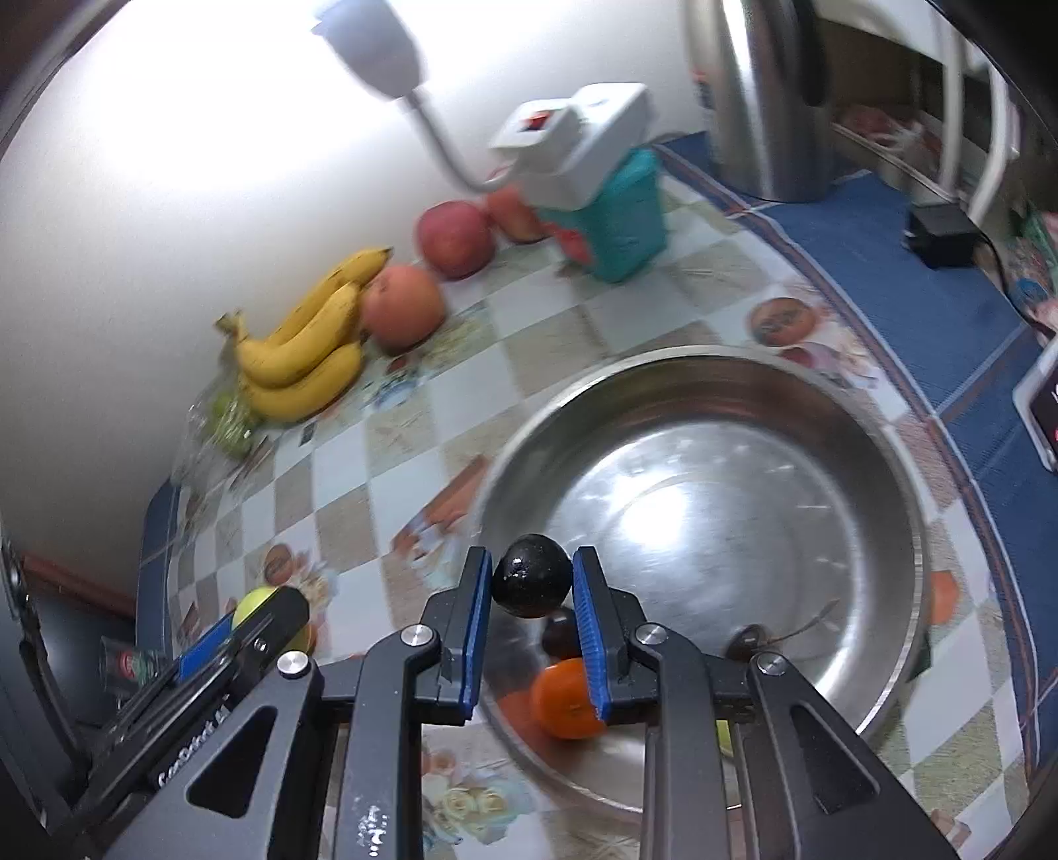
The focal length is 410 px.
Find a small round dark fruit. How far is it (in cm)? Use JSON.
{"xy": [534, 571], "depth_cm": 11.3}
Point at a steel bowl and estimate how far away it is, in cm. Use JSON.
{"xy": [729, 488], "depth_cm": 19.7}
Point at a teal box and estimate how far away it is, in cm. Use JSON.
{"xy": [619, 231], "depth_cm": 24.2}
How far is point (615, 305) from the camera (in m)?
0.275
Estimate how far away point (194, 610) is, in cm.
35.6
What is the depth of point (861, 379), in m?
0.181
